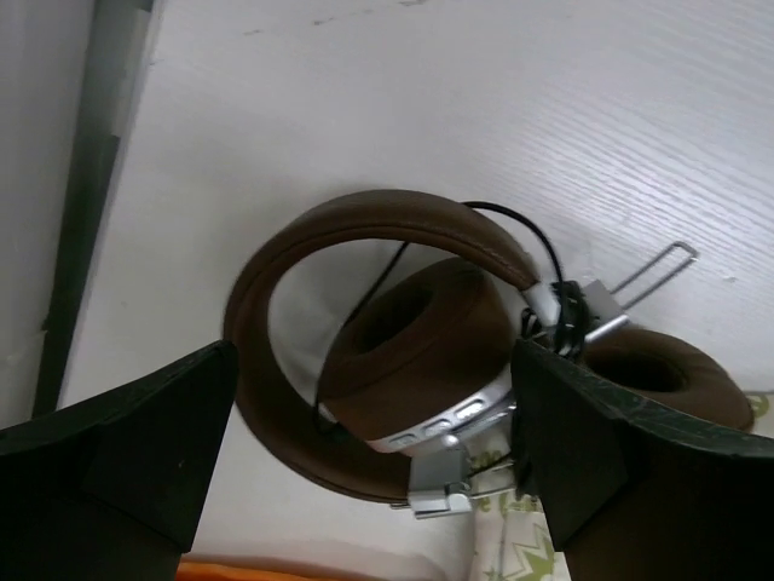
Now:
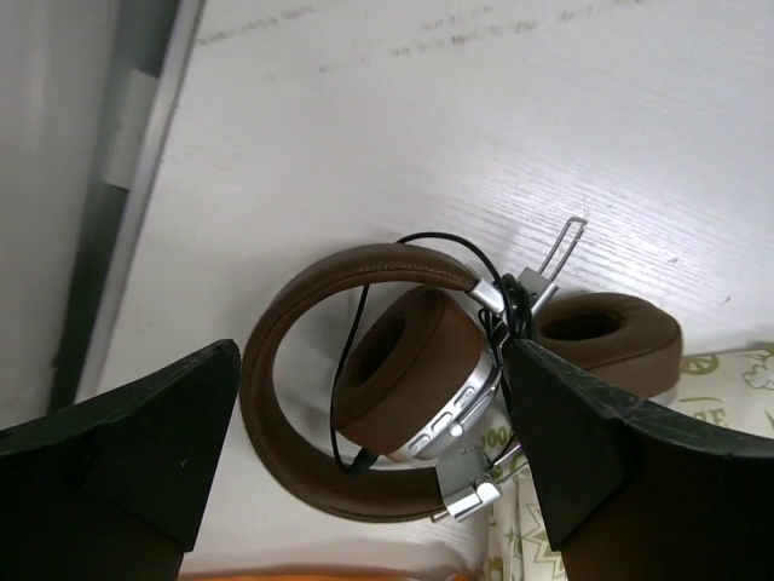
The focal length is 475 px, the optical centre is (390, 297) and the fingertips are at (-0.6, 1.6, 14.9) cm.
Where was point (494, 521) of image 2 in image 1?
[477, 551]
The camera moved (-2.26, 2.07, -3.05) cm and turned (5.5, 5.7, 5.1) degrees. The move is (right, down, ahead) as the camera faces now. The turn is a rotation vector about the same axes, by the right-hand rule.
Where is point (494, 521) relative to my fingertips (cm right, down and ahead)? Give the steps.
In image 1: (477, 551)
Lens distortion: small
Corrected for the turn = (477, 551) rotated by (-5.5, -5.7, -5.1) degrees = (458, 601)
Parallax in y = 601 - 521 = 80 px
Pixels from centre = 601 - 297 = 304 px
Depth = (focal length * move down - pixels from centre * move ahead) / parallax = (475 * 2.07 - 304 * (-3.05)) / 80 = (983.25 - (-927.2)) / 80 = 1910.45 / 80 = 23.9 cm
Right of the camera = (x - centre x) * depth / focal length = (494 - 390) * 23.9 / 475 = 5.2 cm
Down from the camera = (y - centre y) * depth / focal length = (521 - 297) * 23.9 / 475 = 11.3 cm
From the fingertips = (right, down, depth) - fingertips = (5.2, 11.3, 23.9) - (-0.6, 1.6, 14.9) = (5.8, 9.7, 9.0) cm
Between the fingers? no
